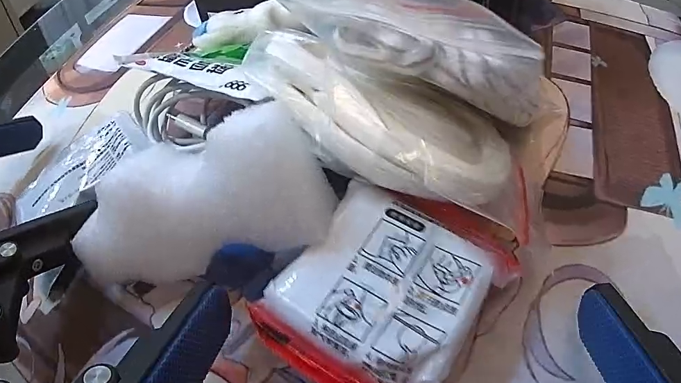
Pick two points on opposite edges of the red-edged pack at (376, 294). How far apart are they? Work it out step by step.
Actual span ≈ 5.1 cm
Edge pixels: (296, 257), (471, 338)
Span in the image = √((471 - 296)² + (338 - 257)²) = 193 px
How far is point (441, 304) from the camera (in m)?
0.103
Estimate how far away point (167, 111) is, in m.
0.157
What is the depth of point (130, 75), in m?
0.209
